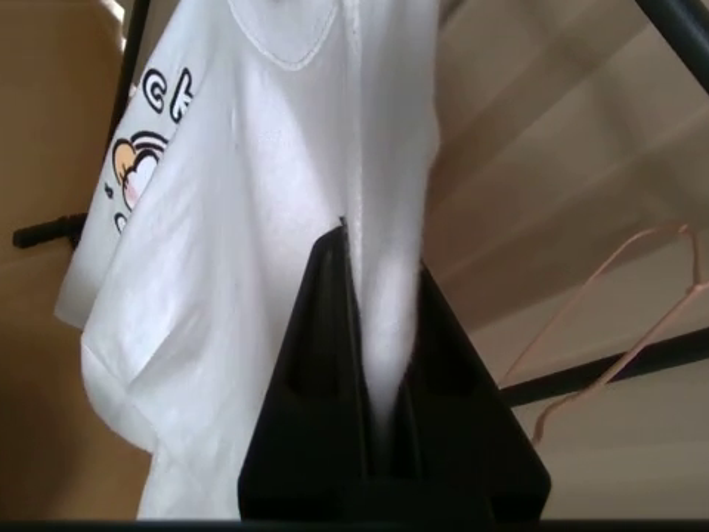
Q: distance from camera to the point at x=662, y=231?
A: about 55.9cm
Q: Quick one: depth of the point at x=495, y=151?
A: about 67.1cm
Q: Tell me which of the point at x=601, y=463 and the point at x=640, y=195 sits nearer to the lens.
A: the point at x=640, y=195
